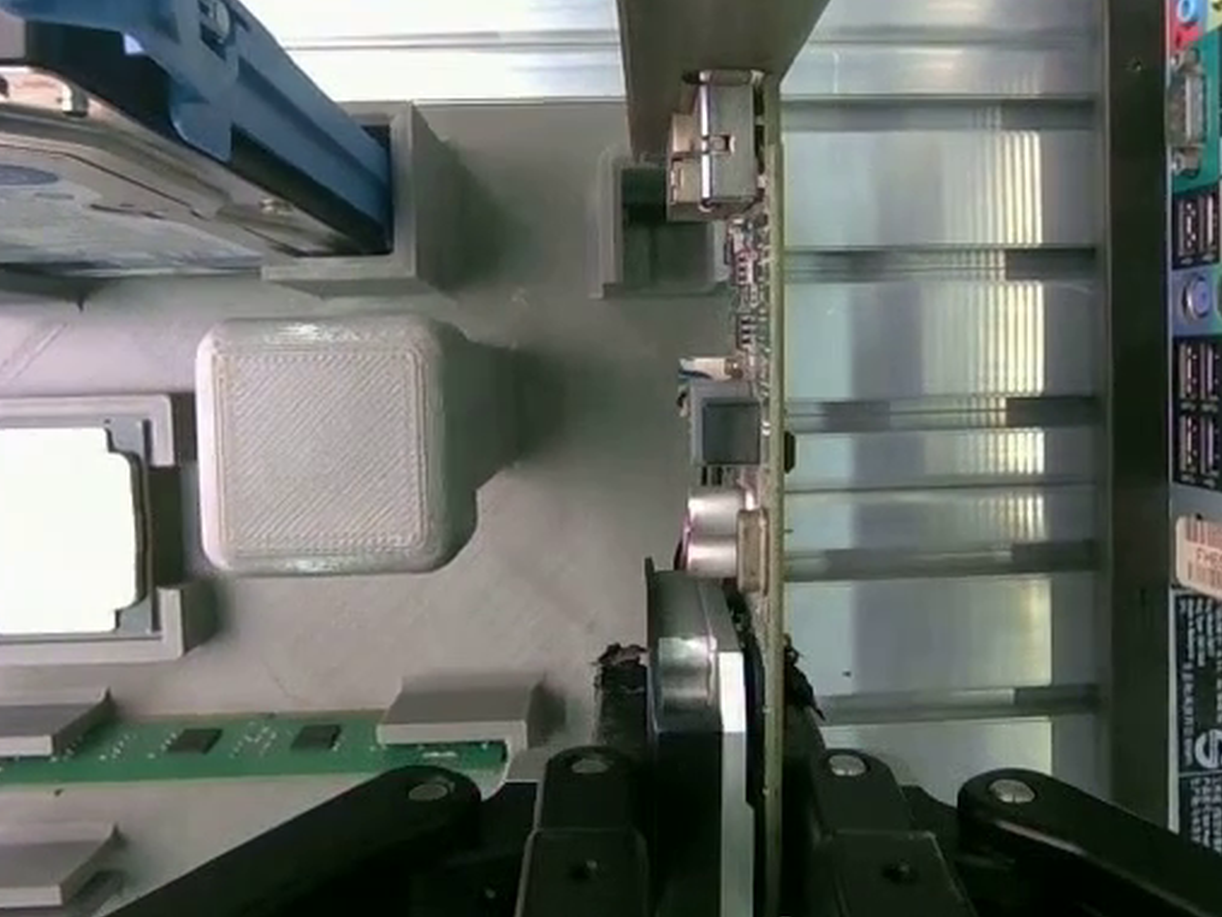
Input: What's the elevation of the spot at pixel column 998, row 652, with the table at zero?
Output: Roughly 0 cm
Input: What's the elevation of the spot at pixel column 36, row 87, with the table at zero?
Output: Roughly 15 cm
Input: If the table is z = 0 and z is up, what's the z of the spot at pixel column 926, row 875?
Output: Roughly 16 cm
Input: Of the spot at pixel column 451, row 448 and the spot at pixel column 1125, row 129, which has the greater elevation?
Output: The spot at pixel column 451, row 448
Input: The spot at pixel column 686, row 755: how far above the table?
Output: Roughly 13 cm
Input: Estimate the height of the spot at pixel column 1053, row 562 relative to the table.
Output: Roughly 0 cm
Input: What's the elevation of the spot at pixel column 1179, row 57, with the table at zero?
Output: Roughly 3 cm
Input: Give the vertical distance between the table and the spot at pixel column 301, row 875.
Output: Roughly 16 cm
